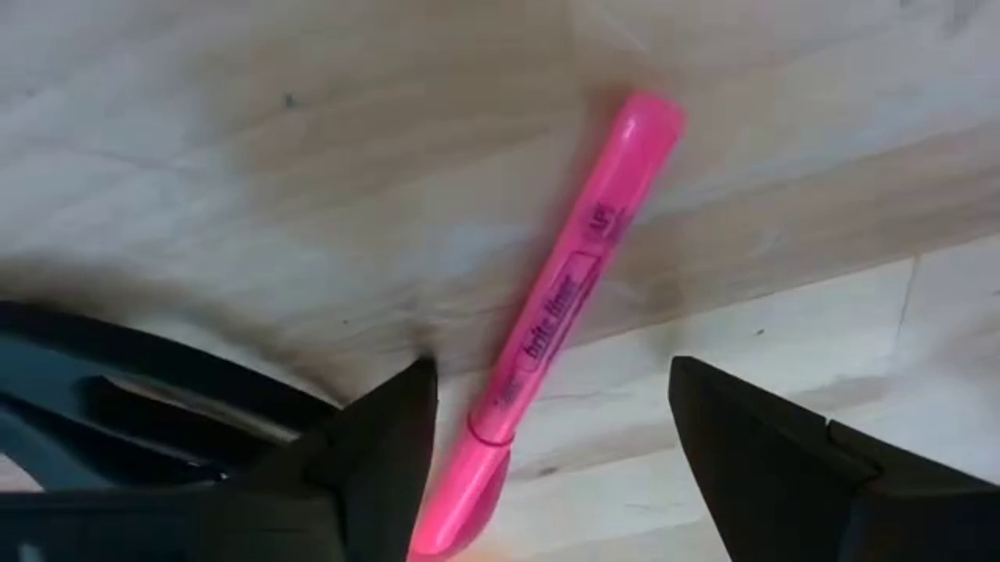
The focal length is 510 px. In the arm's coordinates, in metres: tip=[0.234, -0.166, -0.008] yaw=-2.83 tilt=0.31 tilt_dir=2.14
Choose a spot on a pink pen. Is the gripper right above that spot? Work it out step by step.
Pink pen: pixel (566, 305)
Going straight down, the gripper lands at: (549, 368)
Gap right in the picture ≈ 0.001 m
Gap up in the picture ≈ 0.023 m
Picture right, in the arm's axes = (cos(yaw), sin(yaw)) = (cos(-2.83), sin(-2.83)) = (-0.952, -0.307)
Picture up, in the arm's axes = (-sin(yaw), cos(yaw)) = (0.307, -0.952)
Move = gap right × picture right + gap up × picture up = 0.001 × (-0.952, -0.307) + 0.023 × (0.307, -0.952) = (0.006, -0.022) m
Goal = tip + move = (0.234, -0.166) + (0.006, -0.022) = (0.240, -0.188) m
Distance to move = √(0.006² + (-0.022)²) = 0.023 m
Lined up (within 0.02 m)? 0.023 ≥ 0.02, so no
